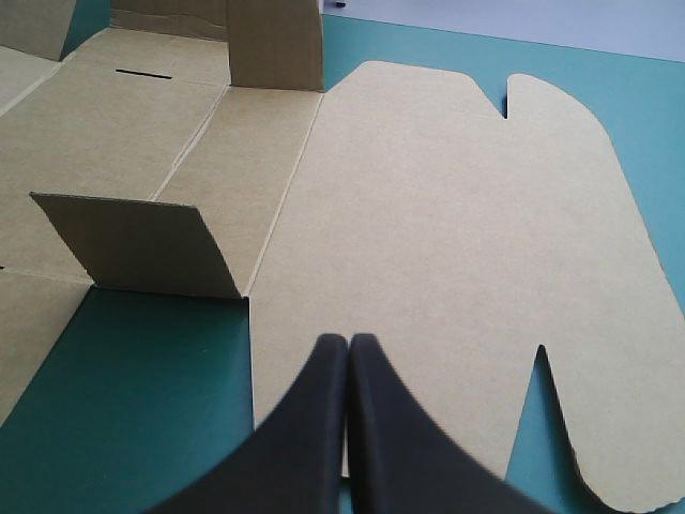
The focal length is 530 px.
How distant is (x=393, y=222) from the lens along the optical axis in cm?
40.5

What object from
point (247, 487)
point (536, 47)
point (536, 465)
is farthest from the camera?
point (536, 47)

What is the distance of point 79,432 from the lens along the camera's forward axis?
26.6 cm

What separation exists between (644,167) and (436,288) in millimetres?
258

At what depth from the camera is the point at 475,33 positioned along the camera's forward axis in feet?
2.22

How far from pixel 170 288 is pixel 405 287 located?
15.1 centimetres

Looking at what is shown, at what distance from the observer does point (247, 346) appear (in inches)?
12.18

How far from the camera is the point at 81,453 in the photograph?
0.847 ft

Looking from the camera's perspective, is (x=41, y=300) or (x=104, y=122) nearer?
(x=41, y=300)

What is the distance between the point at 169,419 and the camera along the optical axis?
0.898 ft

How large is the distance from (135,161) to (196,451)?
0.25m

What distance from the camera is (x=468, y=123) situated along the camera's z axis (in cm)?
51.9

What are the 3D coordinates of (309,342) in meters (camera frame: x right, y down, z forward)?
(-0.019, 0.066, 0.315)

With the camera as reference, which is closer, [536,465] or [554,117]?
[536,465]

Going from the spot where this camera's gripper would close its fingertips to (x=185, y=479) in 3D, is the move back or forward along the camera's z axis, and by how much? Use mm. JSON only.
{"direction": "forward", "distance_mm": 131}

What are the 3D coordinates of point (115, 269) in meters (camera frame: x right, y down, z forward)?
(-0.132, 0.022, 0.311)

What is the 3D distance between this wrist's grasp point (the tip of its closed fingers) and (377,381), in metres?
0.03

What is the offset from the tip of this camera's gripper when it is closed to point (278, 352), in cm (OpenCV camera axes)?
(-3.8, 3.8, 18.5)

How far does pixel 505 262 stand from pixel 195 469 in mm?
243

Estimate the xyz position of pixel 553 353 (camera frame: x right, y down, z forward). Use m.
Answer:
(0.130, 0.074, 0.325)

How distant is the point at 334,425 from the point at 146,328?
26.0cm

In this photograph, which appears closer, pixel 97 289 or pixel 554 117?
pixel 97 289

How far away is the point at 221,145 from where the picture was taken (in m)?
0.45

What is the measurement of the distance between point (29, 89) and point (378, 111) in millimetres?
326

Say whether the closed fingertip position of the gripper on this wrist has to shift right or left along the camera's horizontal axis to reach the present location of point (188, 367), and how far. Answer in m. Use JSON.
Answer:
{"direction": "left", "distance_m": 0.086}

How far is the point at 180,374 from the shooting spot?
293 mm

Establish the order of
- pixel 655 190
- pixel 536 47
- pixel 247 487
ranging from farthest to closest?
1. pixel 536 47
2. pixel 655 190
3. pixel 247 487
